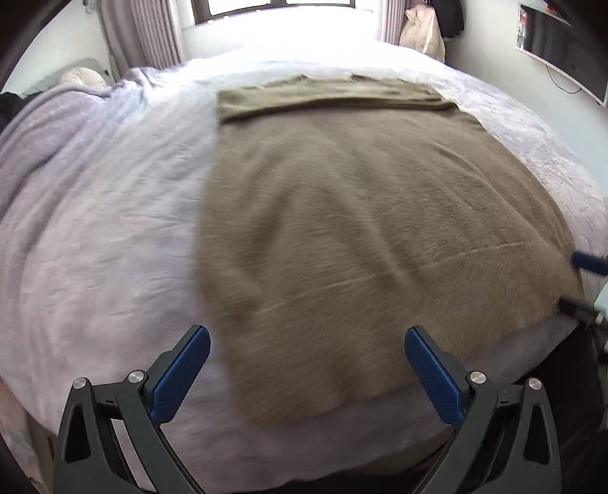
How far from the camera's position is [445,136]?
9.29 inches

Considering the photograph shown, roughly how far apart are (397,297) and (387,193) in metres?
0.089

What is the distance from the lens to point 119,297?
14.4 centimetres

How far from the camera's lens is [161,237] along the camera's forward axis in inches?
7.10

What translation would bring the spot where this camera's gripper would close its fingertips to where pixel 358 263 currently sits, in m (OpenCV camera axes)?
(0.034, -0.031, 0.017)

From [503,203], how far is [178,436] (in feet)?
1.096

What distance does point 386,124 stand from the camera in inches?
10.19

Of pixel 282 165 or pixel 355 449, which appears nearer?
pixel 355 449

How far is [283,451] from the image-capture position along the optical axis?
0.332ft

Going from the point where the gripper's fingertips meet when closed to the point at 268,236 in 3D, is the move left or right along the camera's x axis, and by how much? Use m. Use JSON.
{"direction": "left", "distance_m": 0.027}

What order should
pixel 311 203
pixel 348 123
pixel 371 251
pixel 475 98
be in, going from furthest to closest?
pixel 475 98
pixel 348 123
pixel 311 203
pixel 371 251

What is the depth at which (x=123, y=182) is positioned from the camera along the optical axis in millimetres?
250

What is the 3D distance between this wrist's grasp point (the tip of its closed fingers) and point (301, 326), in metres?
0.008

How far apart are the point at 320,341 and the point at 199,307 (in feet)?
0.275

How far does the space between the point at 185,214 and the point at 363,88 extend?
385mm

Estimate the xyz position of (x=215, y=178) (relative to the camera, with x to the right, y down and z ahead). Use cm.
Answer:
(-9.7, -8.6, 22.6)

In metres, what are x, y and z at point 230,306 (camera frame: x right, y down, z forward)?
(-0.049, 0.031, 0.145)

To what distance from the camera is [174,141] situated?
1.002ft

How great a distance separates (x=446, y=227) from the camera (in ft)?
0.512

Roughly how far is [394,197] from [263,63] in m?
0.839

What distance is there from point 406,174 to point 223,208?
0.168m

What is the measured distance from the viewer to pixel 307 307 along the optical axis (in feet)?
0.461

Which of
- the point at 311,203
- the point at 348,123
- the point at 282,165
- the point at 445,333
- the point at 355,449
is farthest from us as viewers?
the point at 348,123

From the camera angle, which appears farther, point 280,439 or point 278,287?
point 278,287

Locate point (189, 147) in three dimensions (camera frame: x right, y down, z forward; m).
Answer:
(-0.169, -0.161, 0.281)

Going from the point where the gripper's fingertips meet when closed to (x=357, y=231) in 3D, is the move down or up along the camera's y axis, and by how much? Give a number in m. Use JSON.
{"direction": "up", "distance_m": 0.053}

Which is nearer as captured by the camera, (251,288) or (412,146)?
(251,288)
